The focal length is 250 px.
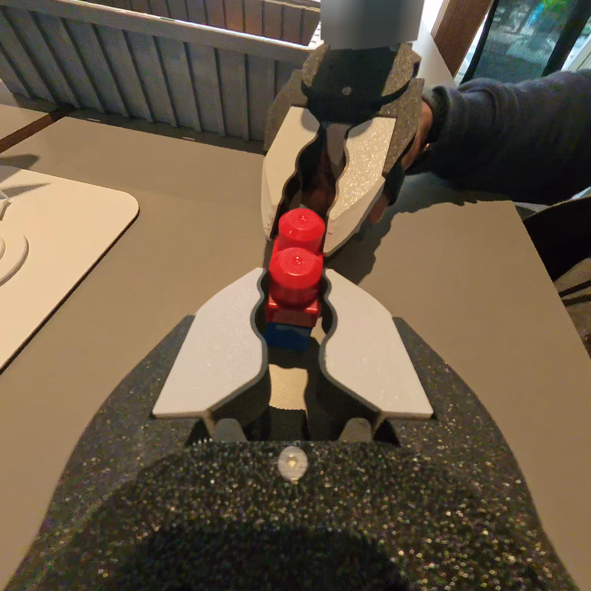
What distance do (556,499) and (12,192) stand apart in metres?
0.469

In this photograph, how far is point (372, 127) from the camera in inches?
6.07

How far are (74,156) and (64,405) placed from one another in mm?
272

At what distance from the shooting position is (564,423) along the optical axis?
17.1 cm

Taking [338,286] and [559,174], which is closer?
[338,286]

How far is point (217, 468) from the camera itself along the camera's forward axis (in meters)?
0.048

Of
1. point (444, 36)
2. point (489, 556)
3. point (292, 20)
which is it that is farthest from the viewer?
point (444, 36)

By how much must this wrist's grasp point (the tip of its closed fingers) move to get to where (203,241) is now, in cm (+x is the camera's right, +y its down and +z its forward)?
(-8.2, -4.2, 7.3)

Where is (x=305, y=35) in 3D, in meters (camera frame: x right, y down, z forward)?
(0.017, -0.431, 0.411)

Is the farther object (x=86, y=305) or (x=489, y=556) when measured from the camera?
(x=86, y=305)

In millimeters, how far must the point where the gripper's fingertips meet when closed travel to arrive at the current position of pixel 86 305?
153

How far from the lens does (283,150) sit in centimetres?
16.3

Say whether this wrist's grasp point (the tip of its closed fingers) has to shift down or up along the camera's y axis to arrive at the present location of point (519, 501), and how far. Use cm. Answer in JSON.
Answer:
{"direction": "down", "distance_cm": 4.7}

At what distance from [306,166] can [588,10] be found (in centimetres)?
98.1

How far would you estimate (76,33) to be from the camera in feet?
0.864

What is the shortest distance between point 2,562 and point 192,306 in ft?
0.471

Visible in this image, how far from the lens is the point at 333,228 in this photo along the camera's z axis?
146 mm

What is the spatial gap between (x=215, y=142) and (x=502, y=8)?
1185mm

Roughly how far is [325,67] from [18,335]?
0.874 ft

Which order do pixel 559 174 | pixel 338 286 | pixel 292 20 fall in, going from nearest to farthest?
pixel 338 286
pixel 559 174
pixel 292 20

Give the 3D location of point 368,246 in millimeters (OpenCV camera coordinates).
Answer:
(72, -49, 246)

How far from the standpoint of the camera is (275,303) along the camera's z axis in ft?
0.440

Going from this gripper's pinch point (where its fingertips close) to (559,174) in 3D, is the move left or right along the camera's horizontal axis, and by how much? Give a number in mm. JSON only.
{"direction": "right", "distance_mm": 315}

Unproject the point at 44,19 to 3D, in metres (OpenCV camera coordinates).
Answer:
(-0.261, -0.286, 0.257)

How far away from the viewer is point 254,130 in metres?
0.317

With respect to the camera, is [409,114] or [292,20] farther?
[292,20]

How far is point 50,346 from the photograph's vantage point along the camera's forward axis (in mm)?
160
